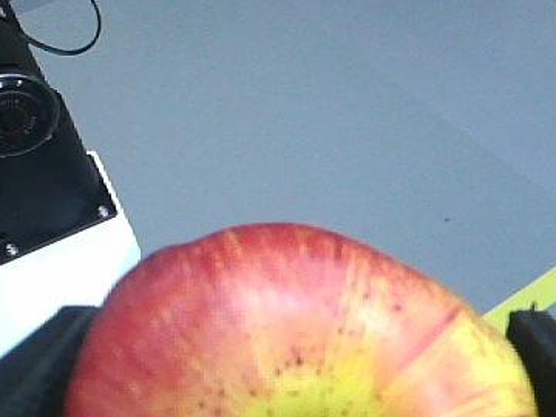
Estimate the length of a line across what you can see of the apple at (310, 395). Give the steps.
True span ≈ 6.1 cm
Edges: (67, 395), (532, 395)
Apparent span = 532 - 67 = 465 px
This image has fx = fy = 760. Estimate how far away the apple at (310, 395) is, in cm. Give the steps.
Depth = focal length × true span / apparent span = 760 × 6.1 / 465 = 10.0 cm
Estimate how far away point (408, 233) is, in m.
1.562
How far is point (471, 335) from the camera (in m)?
0.105
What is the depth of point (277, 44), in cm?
210.3
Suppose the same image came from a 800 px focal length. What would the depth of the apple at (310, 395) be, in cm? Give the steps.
Depth = focal length × true span / apparent span = 800 × 6.1 / 465 = 10.5 cm
